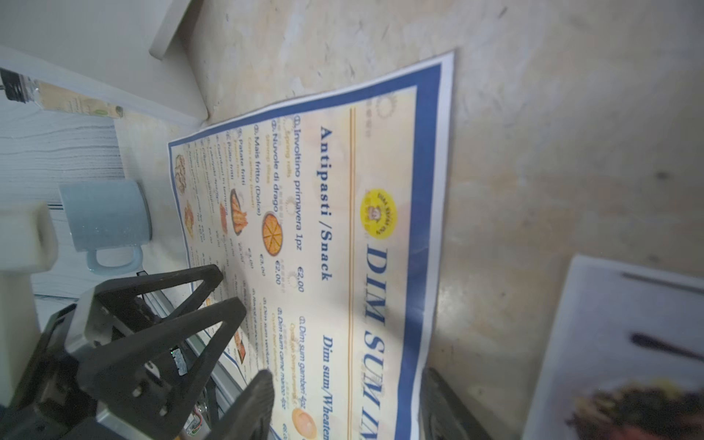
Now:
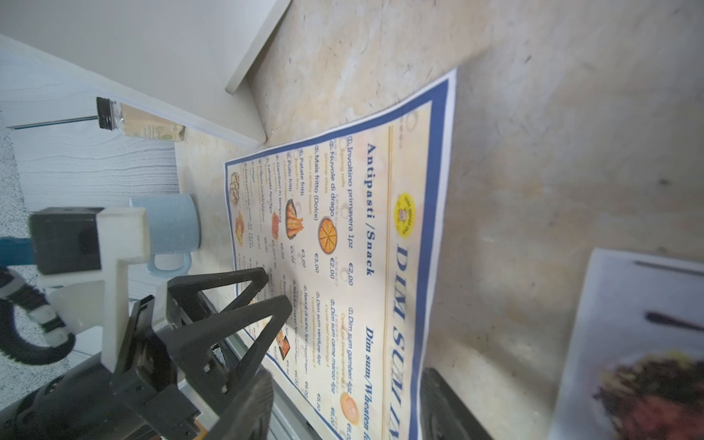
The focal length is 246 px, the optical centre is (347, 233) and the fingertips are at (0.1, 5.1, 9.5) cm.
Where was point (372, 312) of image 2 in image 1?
[330, 320]
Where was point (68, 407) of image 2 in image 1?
out of view
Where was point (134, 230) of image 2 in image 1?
[27, 233]
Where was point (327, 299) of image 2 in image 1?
[274, 307]
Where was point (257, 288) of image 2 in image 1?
[210, 287]
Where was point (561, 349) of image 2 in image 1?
[533, 367]
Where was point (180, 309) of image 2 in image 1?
[114, 318]
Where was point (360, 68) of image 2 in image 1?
[306, 27]
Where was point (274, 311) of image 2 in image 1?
[223, 317]
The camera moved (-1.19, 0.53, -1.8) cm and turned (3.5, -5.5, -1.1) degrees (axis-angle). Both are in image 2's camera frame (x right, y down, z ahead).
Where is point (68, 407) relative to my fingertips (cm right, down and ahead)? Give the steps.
Same point in image 1: out of view, so can't triangulate
Depth ≈ 13.9 cm
Right of the camera ≈ -15.8 cm
Down from the camera ≈ 9.1 cm
From the fingertips = (right, down, depth) - fingertips = (-15.8, 9.1, 13.9) - (0.1, 5.1, 9.5) = (-15.9, 4.0, 4.4) cm
Between the fingers? no
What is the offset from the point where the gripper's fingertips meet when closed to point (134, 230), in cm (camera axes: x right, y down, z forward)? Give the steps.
Same point in image 1: (27, 233)
Lens distortion: small
Without the rotation = (27, 233) rotated by (-3.5, 5.5, 1.1) degrees = (83, 242)
Shift in x = 83 - 134 = -51 px
Pixels from centre = 83 - 347 = -264 px
Depth = (focal length * move right - pixels from centre * move ahead) / shift = (246 * (-1.19) - (-264) * (-1.8)) / (-51) = (-292.74 - 475.2) / (-51) = -767.94 / (-51) = 15.1 cm
Right of the camera = (x - centre x) * depth / focal length = (134 - 347) * 15.1 / 246 = -13.1 cm
Down from the camera = (y - centre y) * depth / focal length = (230 - 233) * 15.1 / 246 = -0.2 cm
From the fingertips = (right, down, depth) - fingertips = (-13.1, -0.2, 15.1) - (0.1, 5.1, 9.5) = (-13.2, -5.3, 5.6) cm
Between the fingers? no
